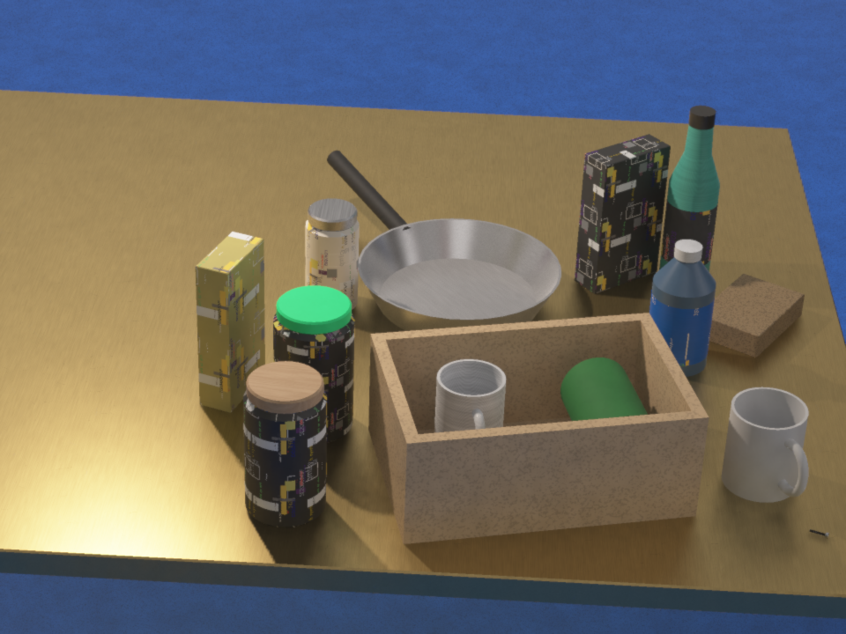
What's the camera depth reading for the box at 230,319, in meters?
2.0 m
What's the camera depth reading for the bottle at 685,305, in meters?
2.1 m
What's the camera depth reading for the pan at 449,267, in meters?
2.4 m
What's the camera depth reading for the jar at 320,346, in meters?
2.0 m
